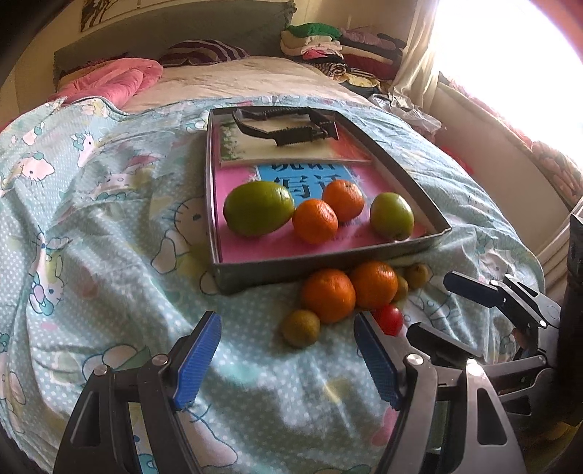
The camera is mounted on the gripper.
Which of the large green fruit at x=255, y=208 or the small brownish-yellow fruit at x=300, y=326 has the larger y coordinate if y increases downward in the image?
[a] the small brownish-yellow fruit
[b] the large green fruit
[a] the small brownish-yellow fruit
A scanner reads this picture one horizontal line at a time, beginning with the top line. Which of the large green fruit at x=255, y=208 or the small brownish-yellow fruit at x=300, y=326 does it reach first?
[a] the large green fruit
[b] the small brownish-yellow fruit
[a] the large green fruit
